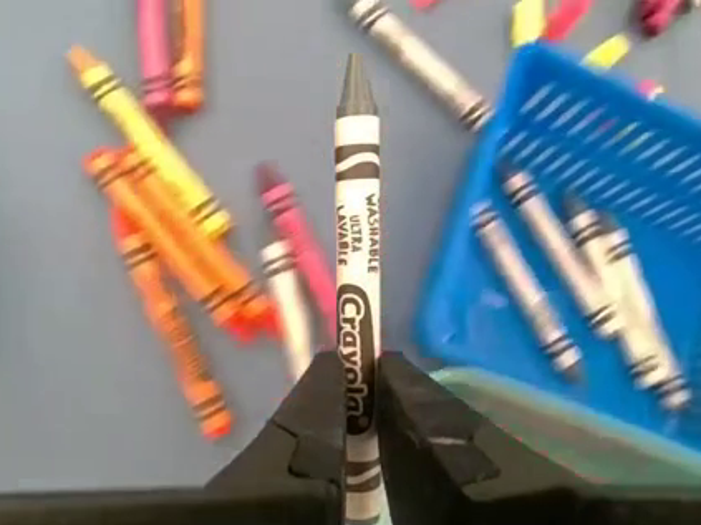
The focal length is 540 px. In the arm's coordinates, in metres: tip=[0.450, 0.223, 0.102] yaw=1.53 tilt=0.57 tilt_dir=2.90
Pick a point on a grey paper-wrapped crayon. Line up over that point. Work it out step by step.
Grey paper-wrapped crayon: at (353, 249)
Spot straight below the gripper: (301, 395)
Gap right in the picture: about -0.004 m
Gap up in the picture: about 0.026 m
Picture right, in the arm's axes = (cos(yaw), sin(yaw)) = (cos(1.53), sin(1.53)) = (0.041, 0.999)
Picture up, in the arm's axes = (-sin(yaw), cos(yaw)) = (-0.999, 0.041)
Move = gap right * picture right + gap up * picture up = -0.004 * (0.041, 0.999) + 0.026 * (-0.999, 0.041) = (-0.026, -0.003) m
Goal = tip + move = (0.450, 0.223) + (-0.026, -0.003) = (0.424, 0.220) m
Length of the move = sqrt((-0.026)^2 + (-0.003)^2) = 0.026 m
Lined up before the move (within 0.02 m)? 0.026 >= 0.02, so no
